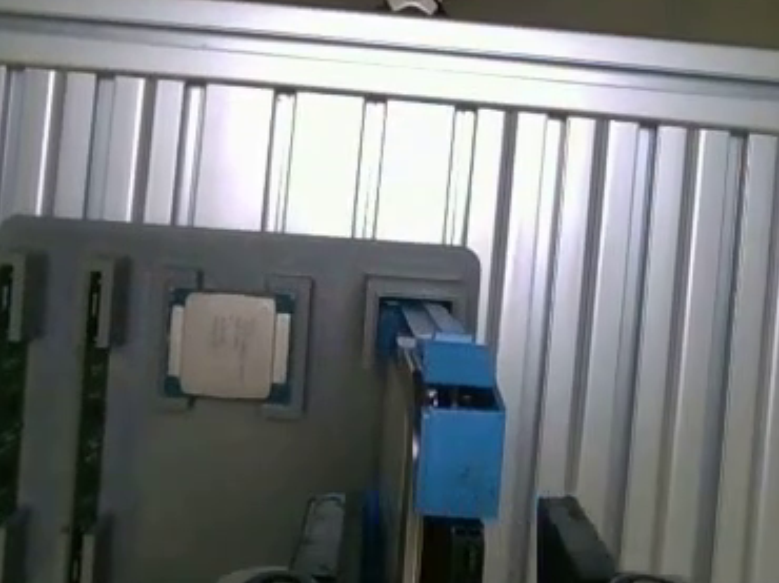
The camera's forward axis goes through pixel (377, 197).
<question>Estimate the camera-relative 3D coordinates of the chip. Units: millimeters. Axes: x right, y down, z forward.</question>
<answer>(-61, 59, 334)</answer>
